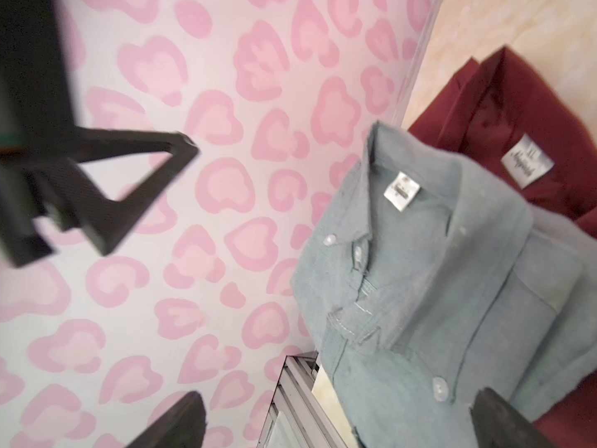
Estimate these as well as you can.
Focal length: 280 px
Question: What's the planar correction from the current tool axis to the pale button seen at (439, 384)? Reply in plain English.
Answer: Go 0.062 m right and 0.052 m down.

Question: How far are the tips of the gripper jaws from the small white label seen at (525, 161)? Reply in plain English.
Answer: About 0.203 m.

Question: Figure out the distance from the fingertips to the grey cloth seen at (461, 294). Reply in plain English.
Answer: 0.099 m in a straight line.

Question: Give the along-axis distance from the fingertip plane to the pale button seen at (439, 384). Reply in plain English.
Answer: 0.049 m more.

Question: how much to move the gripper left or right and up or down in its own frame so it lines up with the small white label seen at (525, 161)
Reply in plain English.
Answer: Shift 0.137 m right and 0.050 m up.

